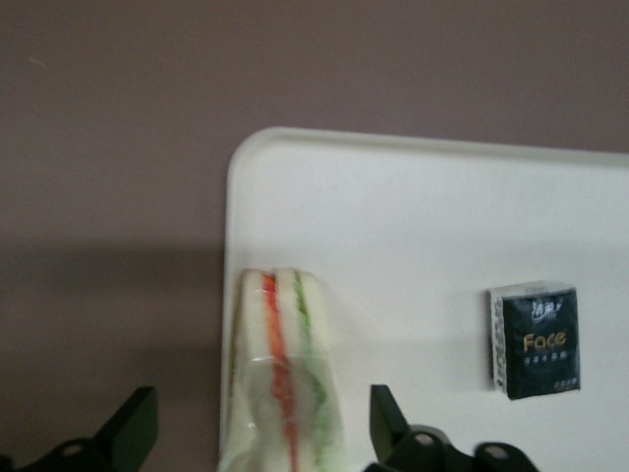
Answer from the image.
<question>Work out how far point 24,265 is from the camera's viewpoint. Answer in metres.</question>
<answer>0.243 m</answer>
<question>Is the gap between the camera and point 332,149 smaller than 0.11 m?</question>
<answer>no</answer>
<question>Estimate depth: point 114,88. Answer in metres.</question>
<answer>0.243 m</answer>
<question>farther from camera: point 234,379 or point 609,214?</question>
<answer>point 609,214</answer>
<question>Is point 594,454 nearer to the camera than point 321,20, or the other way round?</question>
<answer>point 321,20</answer>
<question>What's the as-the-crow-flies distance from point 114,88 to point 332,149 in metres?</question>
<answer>0.146 m</answer>
